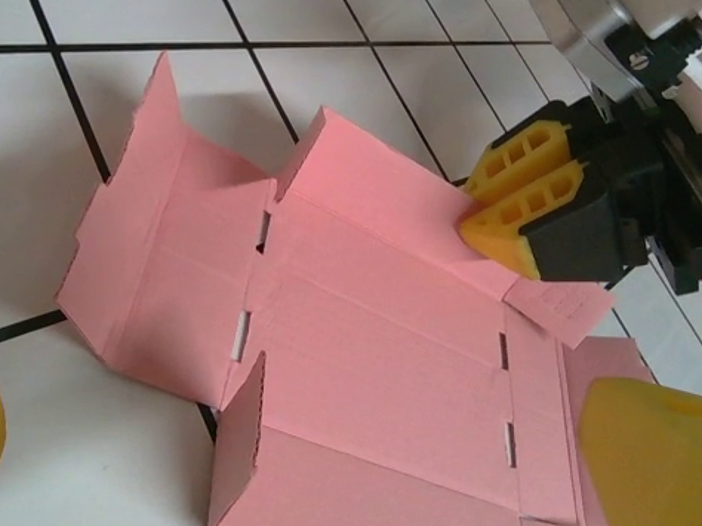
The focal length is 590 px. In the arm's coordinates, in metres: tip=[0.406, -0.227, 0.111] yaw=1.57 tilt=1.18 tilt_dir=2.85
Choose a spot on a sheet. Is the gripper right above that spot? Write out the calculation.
Sheet: pixel (390, 338)
Where the gripper would land: (85, 490)
Error right in the image ≈ 0.117 m
Error up in the image ≈ 0.068 m
Image right, in the arm's axes = (cos(yaw), sin(yaw)) = (cos(1.57), sin(1.57)) = (0.001, 1.000)
Image up, in the arm's axes = (-sin(yaw), cos(yaw)) = (-1.000, 0.001)
Move = error right · image right + error up · image up = 0.117 · (0.001, 1.000) + 0.068 · (-1.000, 0.001) = (-0.068, 0.117) m
Goal = tip + move = (0.406, -0.227) + (-0.068, 0.117) = (0.338, -0.110) m
Length of the move = √((-0.068)² + 0.117²) = 0.135 m
Lined up (within 0.02 m)? 0.135 ≥ 0.02, so no
